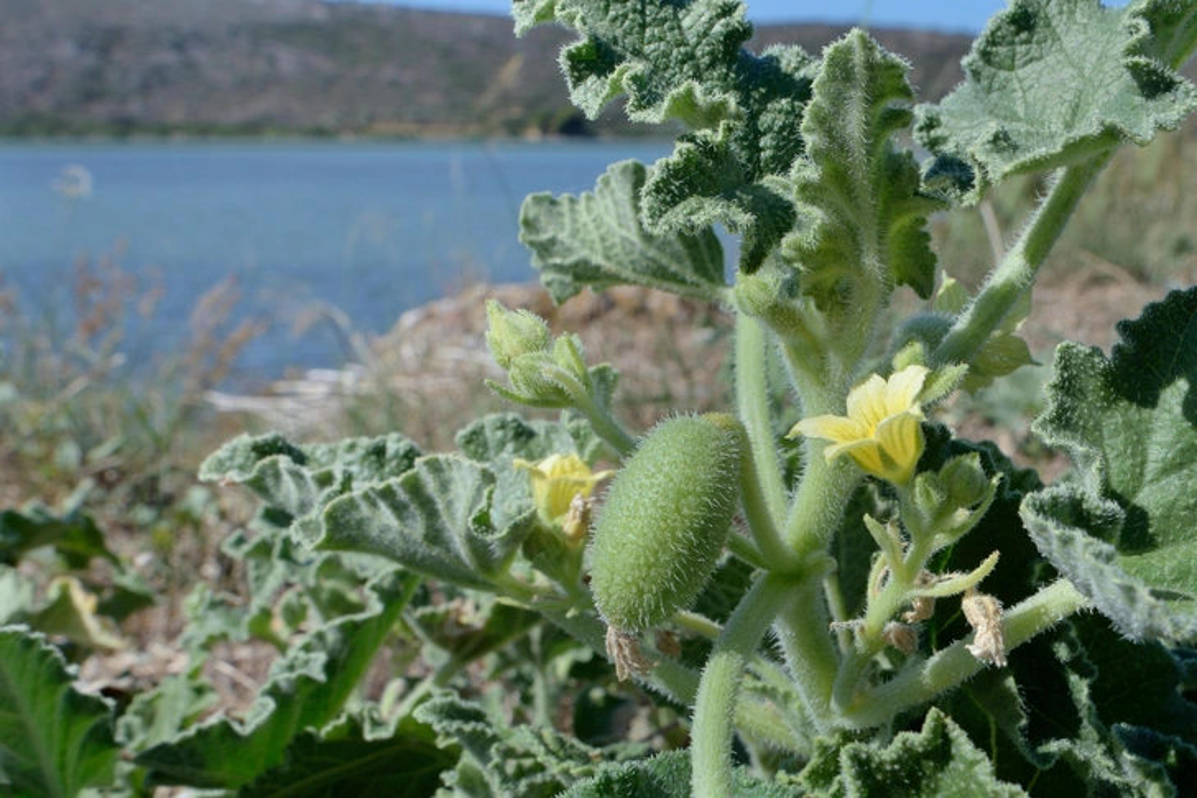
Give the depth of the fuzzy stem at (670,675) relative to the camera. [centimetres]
37.0 cm.
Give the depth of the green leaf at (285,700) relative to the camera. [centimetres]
42.3 cm.
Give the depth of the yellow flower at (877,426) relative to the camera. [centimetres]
32.1 cm.
